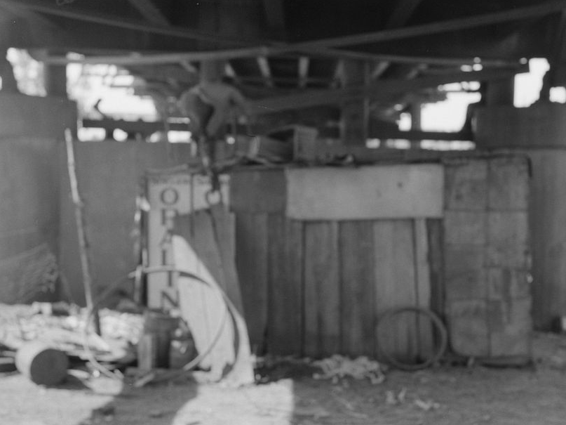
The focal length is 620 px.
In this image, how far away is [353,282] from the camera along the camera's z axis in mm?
7330

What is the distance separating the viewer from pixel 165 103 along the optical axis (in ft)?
36.0

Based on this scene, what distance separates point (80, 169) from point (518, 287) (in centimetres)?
674

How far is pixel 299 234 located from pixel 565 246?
167 inches

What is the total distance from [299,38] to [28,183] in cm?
466

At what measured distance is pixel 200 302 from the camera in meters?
7.13

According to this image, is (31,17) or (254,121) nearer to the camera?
(31,17)

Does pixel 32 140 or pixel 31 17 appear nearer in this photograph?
pixel 31 17

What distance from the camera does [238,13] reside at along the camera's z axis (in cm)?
802

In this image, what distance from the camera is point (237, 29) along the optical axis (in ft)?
26.4

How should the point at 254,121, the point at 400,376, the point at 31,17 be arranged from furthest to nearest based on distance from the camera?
the point at 254,121
the point at 31,17
the point at 400,376

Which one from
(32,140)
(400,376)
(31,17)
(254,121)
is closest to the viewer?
(400,376)

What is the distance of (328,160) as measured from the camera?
7.28 m

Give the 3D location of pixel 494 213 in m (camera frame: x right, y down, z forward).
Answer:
(2.45, 0.01, 7.11)

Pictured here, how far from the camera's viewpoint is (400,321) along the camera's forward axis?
7194 millimetres

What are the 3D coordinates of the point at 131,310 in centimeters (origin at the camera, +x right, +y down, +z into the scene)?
(-226, 147, 935)

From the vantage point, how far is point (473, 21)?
7248 millimetres

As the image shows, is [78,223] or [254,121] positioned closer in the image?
[78,223]

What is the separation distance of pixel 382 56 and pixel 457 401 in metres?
4.88

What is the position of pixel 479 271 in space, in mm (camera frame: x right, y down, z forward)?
(2265, 680, 7111)

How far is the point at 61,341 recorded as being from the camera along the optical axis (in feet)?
24.0

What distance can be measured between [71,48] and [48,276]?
351cm

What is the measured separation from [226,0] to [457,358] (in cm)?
521
